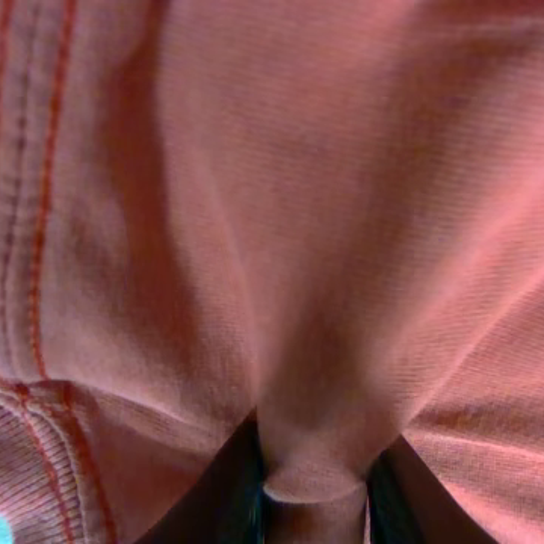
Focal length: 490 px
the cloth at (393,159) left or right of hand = right
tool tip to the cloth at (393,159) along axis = 0.3 in
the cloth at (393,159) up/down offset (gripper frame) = up 2.1 in
